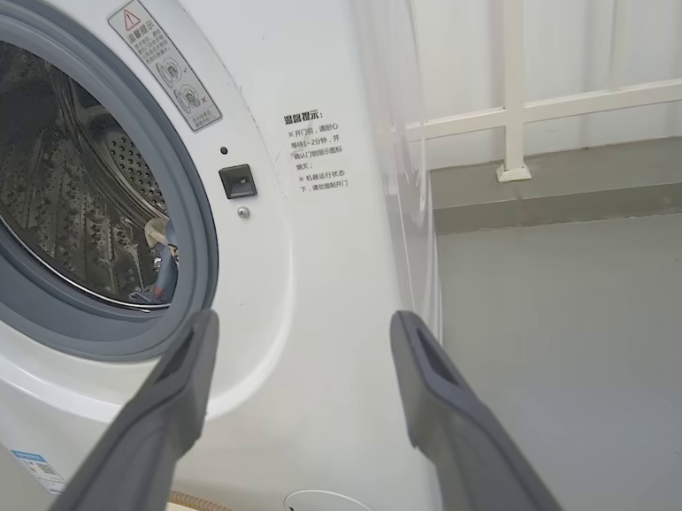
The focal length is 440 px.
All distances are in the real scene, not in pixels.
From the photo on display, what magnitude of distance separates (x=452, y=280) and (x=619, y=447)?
40.5cm

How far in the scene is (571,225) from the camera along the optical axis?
3.174ft

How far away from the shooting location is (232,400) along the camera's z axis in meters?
0.371

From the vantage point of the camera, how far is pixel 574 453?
0.546 m

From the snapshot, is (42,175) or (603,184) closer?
(42,175)

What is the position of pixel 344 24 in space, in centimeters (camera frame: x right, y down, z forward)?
(0.2, -10.8, 20.4)

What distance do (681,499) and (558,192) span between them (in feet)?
2.020

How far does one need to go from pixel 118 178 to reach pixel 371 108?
54.7 centimetres

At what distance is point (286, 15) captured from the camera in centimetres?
20.5

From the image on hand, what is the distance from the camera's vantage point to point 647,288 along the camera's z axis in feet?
2.517

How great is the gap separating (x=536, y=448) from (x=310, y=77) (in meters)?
0.539

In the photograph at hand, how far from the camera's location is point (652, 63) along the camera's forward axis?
894 millimetres

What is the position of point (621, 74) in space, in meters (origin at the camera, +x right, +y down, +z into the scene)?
(0.555, -0.358, 0.905)

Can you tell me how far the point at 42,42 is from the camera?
244 millimetres

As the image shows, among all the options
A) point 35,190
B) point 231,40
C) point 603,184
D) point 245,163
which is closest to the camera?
point 231,40

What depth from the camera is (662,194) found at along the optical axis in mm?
911

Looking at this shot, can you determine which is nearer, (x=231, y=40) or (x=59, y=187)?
(x=231, y=40)

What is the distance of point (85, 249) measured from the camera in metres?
0.580

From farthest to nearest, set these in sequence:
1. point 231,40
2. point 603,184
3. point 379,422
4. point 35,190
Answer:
point 603,184, point 35,190, point 379,422, point 231,40

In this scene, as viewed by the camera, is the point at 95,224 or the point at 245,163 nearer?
the point at 245,163

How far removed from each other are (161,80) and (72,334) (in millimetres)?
302

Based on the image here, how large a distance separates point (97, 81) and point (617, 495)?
63.3 cm

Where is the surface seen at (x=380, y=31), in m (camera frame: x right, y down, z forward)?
(0.022, -0.122, 0.240)
